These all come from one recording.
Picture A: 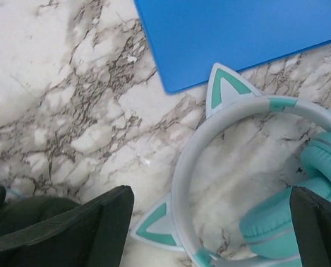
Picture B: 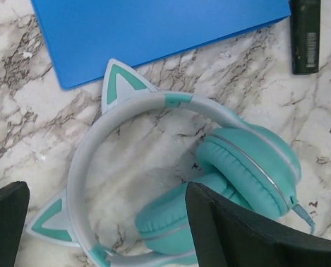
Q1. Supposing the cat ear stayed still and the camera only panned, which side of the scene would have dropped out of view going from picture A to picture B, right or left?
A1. left

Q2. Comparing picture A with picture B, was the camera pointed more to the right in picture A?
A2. no

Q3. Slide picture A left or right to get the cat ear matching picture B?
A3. left

